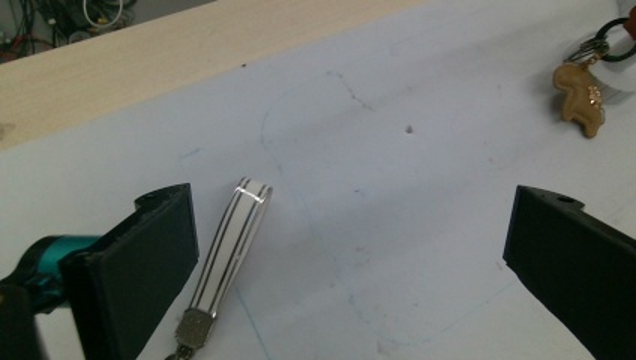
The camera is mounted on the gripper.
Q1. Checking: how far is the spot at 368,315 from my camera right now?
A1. 182 mm

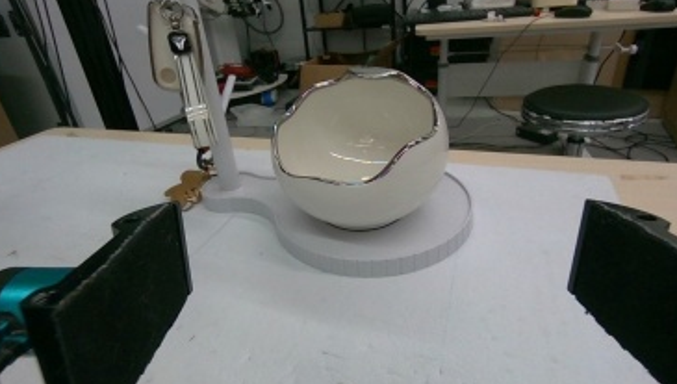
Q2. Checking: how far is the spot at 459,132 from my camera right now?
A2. 2206 mm

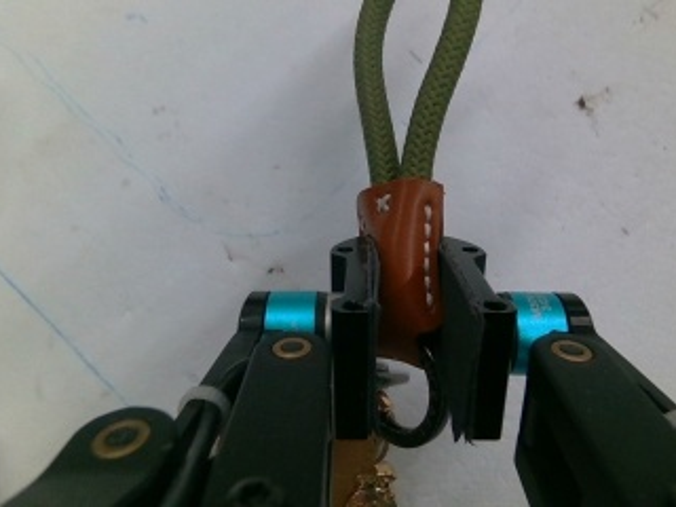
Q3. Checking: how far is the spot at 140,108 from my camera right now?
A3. 156 mm

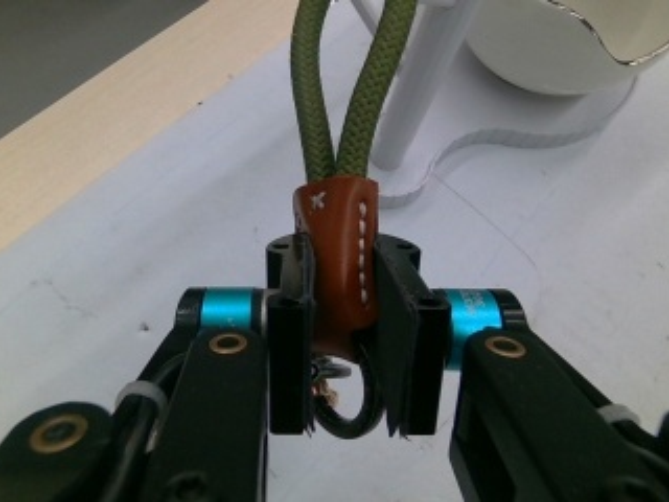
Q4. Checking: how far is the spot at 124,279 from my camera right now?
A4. 250 mm

